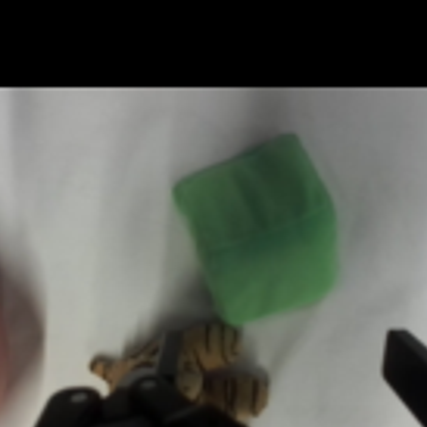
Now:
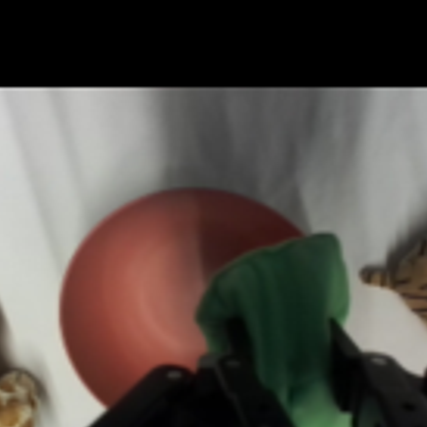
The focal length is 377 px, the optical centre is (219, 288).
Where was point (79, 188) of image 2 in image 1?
out of view
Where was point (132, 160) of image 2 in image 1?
out of view
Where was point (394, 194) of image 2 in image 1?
[141, 285]
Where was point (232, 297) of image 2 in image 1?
moved
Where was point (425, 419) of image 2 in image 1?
on the gripper
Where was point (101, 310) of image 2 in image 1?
out of view
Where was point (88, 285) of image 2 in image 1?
out of view
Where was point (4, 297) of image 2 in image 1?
out of view
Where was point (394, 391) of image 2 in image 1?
on the gripper
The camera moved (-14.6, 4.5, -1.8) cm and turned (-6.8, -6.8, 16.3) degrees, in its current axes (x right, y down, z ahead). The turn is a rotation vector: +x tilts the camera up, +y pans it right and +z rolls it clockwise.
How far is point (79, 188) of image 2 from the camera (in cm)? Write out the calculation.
In image 1: out of view, so can't triangulate
Depth by eye ≈ 27.0 cm
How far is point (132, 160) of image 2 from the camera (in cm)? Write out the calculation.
In image 1: out of view, so can't triangulate
Depth by eye ≈ 26.3 cm
